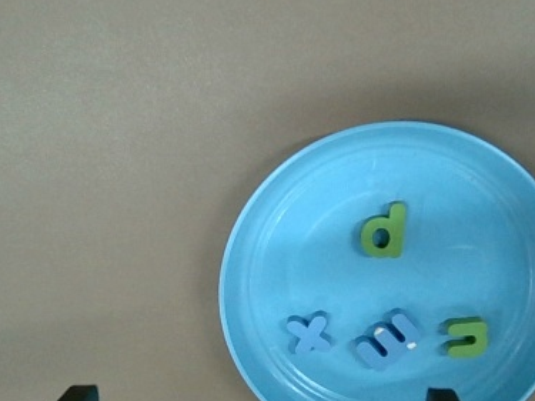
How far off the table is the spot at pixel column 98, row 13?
0.0cm.
